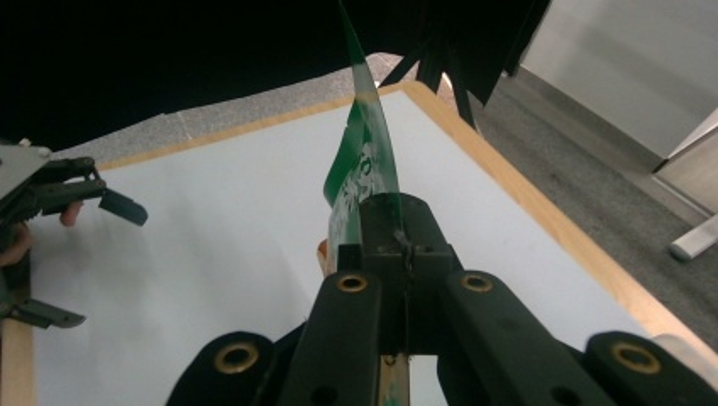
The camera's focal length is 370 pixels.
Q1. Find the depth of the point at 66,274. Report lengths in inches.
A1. 13.9 in

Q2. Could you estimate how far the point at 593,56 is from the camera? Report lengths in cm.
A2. 146.9 cm

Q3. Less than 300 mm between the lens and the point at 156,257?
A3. no

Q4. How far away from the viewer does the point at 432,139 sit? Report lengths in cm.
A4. 51.2 cm

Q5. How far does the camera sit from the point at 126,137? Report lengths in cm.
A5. 132.1 cm

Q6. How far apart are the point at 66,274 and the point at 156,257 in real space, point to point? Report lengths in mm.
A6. 81 mm

